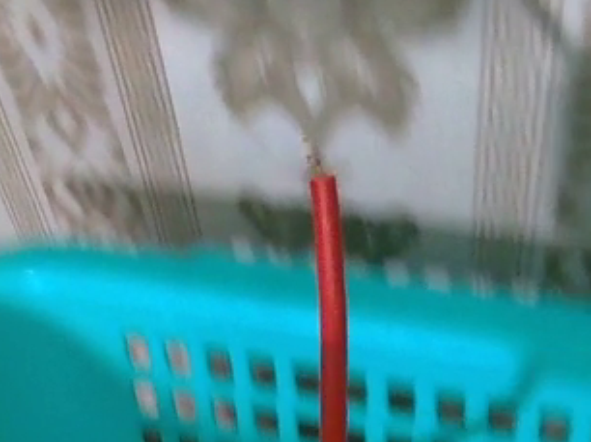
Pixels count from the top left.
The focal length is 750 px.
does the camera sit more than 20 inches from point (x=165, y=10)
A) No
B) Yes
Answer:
A
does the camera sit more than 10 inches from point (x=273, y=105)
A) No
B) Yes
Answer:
A
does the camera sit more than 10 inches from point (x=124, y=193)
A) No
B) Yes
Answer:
A
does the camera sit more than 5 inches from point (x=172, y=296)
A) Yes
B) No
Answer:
A
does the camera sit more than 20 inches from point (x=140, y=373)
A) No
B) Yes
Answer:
A
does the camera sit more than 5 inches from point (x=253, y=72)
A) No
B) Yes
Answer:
B
